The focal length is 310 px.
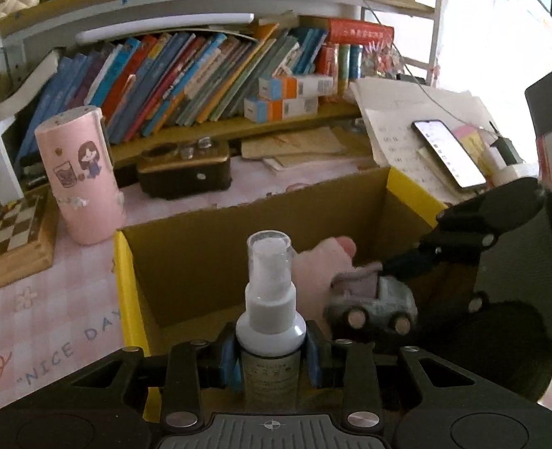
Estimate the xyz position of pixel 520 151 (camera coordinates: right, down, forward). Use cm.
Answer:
(50.2, -16.5, 48.5)

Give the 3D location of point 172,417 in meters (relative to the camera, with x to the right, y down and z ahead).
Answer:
(-0.023, 0.042, 0.056)

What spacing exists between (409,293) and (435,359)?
0.111 metres

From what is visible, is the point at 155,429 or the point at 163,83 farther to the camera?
the point at 163,83

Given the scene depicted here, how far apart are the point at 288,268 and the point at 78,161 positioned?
0.292 metres

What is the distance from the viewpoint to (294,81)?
21.71 inches

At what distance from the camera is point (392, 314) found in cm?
17.2

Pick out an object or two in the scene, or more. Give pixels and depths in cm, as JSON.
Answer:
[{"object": "white spray bottle", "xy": [270, 299], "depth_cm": 11.8}, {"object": "cardboard box", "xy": [197, 257], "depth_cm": 22.4}, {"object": "brown case", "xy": [185, 170], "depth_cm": 40.4}, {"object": "phone", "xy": [449, 153], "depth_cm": 45.0}, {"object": "pink worktop", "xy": [23, 311], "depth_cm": 25.7}, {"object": "pink cylinder", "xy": [79, 182], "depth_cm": 29.9}]

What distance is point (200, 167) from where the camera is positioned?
408 mm

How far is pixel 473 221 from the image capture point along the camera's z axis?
0.149m

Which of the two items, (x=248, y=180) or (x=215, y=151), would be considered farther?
(x=248, y=180)

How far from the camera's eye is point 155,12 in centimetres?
45.7

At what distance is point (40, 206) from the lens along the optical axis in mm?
344

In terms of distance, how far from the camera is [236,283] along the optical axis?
25.8 centimetres

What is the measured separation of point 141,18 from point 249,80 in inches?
9.96

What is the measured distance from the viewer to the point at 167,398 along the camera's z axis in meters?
0.064

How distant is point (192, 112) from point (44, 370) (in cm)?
48.3

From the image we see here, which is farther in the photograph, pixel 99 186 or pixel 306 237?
pixel 99 186
